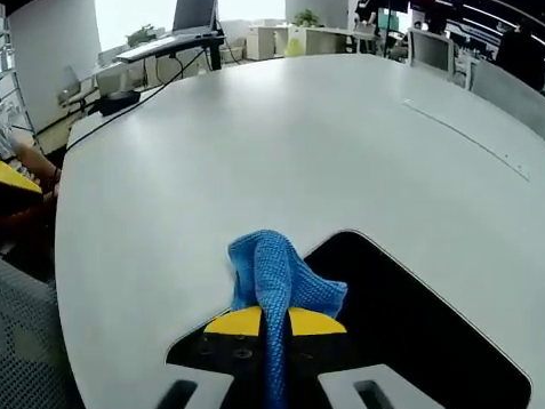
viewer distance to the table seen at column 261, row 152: 25.8 cm.
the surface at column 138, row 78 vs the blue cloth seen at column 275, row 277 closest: The blue cloth seen at column 275, row 277.
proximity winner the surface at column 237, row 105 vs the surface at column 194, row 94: The surface at column 237, row 105.
